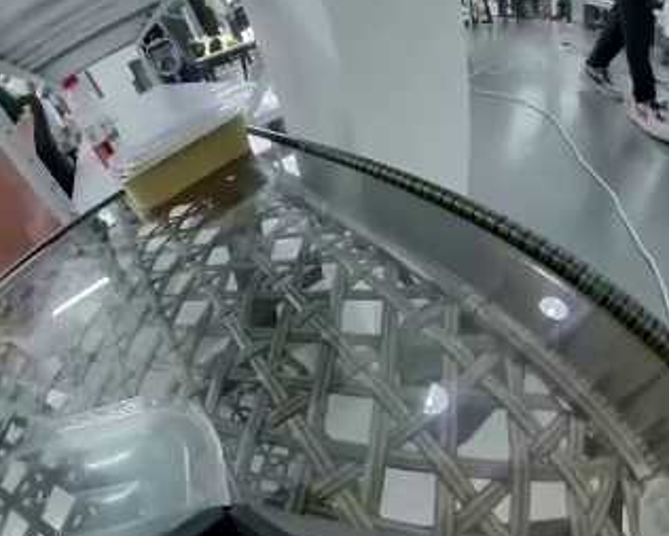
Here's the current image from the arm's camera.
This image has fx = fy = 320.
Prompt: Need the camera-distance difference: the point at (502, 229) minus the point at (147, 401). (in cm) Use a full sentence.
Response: Subtracting the depth of the point at (147, 401) from that of the point at (502, 229) gives 4.4 cm.

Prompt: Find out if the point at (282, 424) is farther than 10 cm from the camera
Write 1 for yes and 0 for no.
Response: 1

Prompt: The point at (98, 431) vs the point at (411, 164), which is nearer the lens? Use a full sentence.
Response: In the comparison between the point at (98, 431) and the point at (411, 164), the closer to the camera is the point at (98, 431).

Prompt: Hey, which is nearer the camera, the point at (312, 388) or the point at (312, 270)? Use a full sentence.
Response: Of the point at (312, 388) and the point at (312, 270), the shallower in depth is the point at (312, 388).

